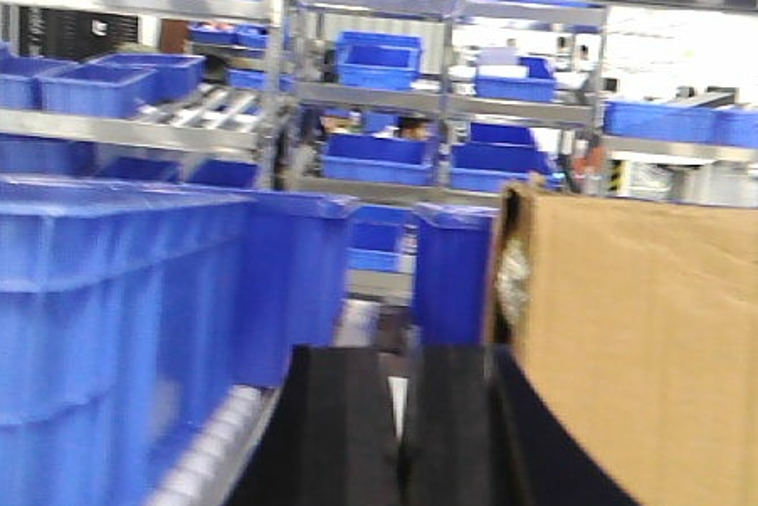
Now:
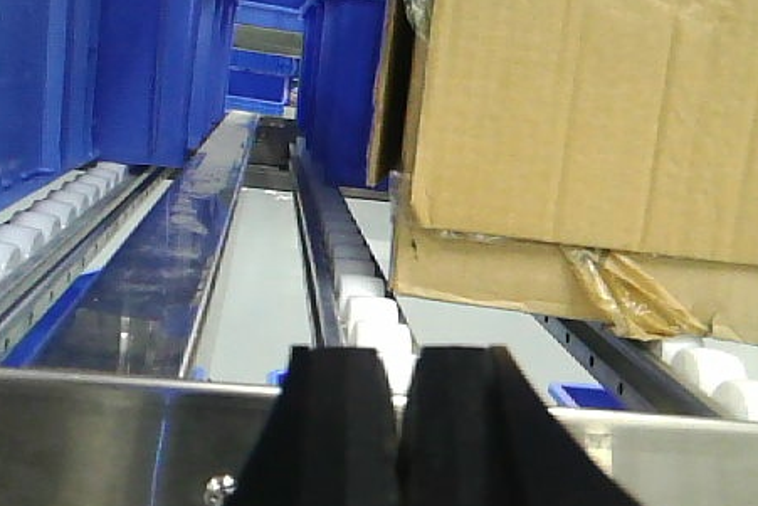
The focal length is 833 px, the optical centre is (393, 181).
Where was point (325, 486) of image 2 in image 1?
on the gripper
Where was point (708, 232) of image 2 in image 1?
out of view
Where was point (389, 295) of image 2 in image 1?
out of view
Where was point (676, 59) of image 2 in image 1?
[756, 353]
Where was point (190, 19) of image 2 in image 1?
[316, 255]
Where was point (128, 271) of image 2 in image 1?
out of view
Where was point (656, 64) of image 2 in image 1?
[737, 358]
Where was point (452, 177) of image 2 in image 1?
hidden
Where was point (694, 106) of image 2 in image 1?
out of view
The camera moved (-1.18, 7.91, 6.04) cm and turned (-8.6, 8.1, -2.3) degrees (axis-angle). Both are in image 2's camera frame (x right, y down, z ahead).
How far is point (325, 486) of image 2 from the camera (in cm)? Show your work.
Match in image 1: it moves with the camera, so can't triangulate
Depth ≈ 8.2 cm
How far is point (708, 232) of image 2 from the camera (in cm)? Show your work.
Match in image 1: out of view, so can't triangulate
Depth ≈ 37.7 cm
